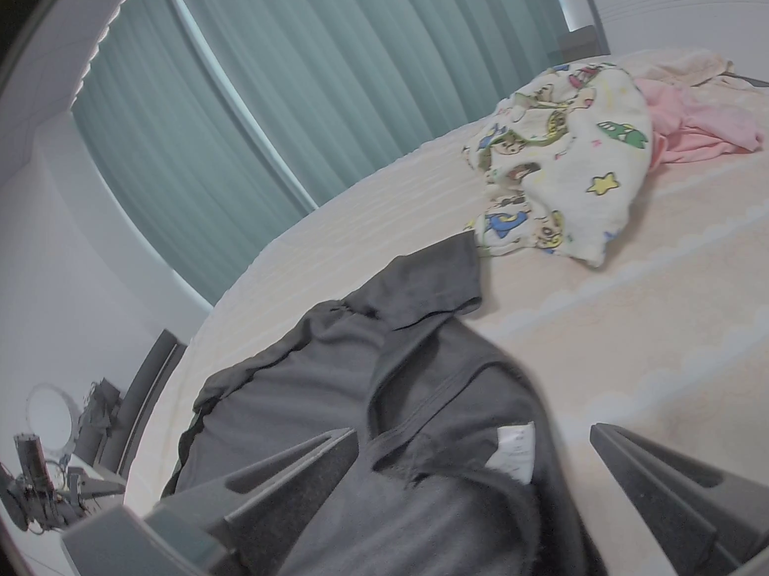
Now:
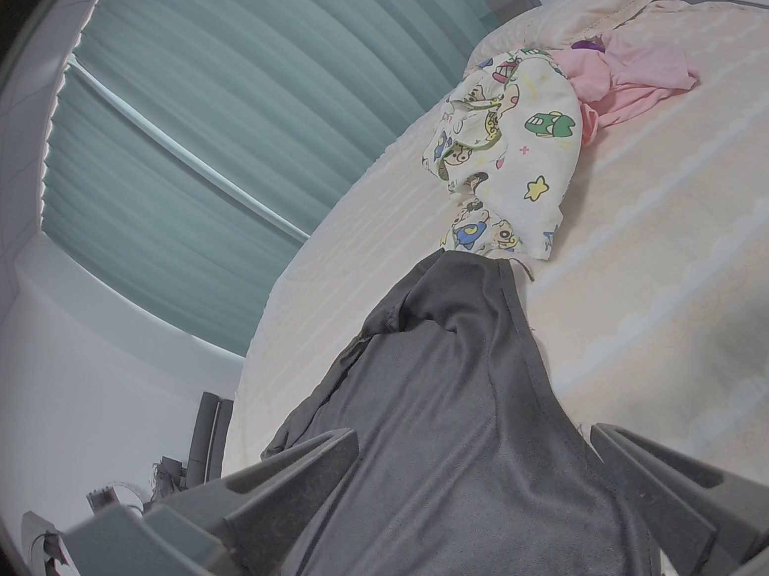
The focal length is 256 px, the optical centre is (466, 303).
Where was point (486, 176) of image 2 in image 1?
[538, 168]
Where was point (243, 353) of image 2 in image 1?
[214, 302]
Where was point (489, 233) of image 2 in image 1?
[529, 226]
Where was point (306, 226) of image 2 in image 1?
[318, 198]
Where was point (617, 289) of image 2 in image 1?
[680, 317]
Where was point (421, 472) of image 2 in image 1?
[366, 500]
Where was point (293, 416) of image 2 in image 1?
[234, 379]
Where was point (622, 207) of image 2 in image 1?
[686, 234]
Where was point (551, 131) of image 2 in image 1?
[623, 139]
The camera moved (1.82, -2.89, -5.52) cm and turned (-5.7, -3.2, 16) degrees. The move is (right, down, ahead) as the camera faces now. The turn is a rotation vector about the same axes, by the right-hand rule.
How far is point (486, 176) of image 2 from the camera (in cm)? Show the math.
Same point in image 1: (538, 168)
Lens distortion: too large to triangulate
Estimated depth ≈ 26.6 cm
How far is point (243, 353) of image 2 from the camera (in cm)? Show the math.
Same point in image 1: (214, 302)
Lens distortion: too large to triangulate
Estimated depth ≈ 199.5 cm
